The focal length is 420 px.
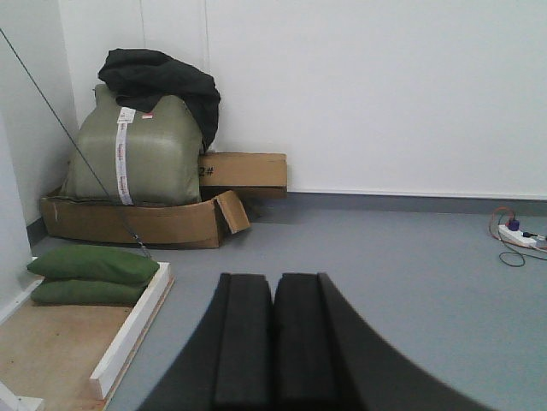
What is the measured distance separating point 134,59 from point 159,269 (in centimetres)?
104.3

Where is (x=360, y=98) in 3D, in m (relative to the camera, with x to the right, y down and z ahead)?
(0.464, -0.501, 2.262)

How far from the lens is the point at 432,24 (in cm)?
211.2

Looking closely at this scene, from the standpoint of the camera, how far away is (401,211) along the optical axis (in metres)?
2.454

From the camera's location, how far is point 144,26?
7.303 ft

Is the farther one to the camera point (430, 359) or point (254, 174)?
point (254, 174)

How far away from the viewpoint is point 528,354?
4.510 feet

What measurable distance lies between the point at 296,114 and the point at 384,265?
94.0 cm

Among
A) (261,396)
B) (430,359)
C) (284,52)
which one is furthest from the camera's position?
(284,52)

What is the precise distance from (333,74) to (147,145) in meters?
1.027

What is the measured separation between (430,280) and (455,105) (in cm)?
98.7

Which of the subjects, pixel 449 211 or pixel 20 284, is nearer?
pixel 20 284

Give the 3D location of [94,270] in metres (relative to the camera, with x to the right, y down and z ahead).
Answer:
(-0.653, 0.285, 1.557)

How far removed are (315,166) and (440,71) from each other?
808mm

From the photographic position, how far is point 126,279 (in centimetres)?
154.4

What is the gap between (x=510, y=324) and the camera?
151.8cm

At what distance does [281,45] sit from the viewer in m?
2.205

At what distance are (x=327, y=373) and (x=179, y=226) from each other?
6.280ft

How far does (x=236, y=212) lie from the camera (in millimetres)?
2098

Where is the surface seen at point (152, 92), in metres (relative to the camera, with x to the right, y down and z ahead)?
(-0.583, -0.479, 2.055)

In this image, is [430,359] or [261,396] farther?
[430,359]

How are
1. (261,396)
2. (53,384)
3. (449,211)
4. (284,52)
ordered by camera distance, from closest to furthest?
(261,396) < (53,384) < (284,52) < (449,211)

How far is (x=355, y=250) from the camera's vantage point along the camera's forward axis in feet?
6.619
